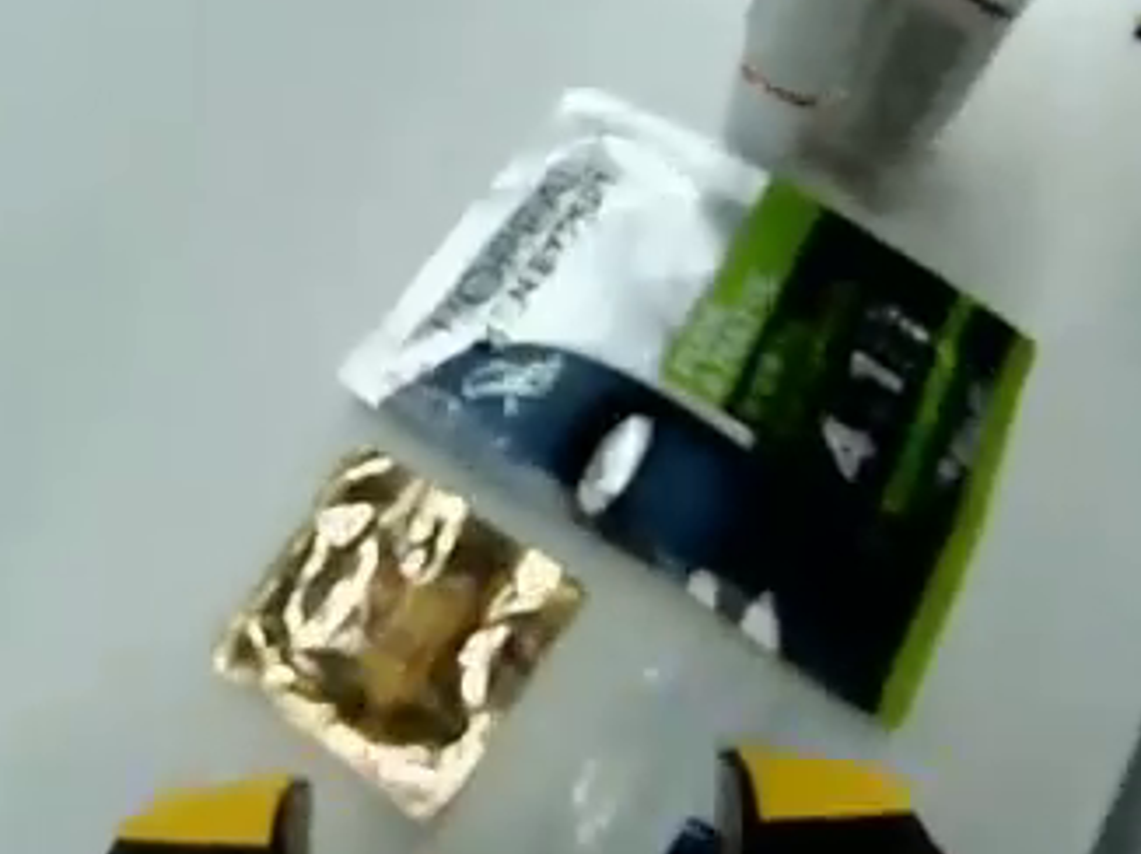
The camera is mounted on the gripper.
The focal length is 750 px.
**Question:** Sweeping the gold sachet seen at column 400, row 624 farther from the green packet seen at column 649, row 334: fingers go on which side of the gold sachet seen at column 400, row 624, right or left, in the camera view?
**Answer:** right

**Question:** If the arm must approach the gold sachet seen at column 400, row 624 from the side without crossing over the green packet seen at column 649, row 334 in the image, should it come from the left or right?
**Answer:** left

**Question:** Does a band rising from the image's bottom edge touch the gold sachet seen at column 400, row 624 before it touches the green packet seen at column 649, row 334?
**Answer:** yes

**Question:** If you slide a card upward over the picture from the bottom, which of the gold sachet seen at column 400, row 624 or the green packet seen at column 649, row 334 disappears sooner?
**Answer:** the gold sachet

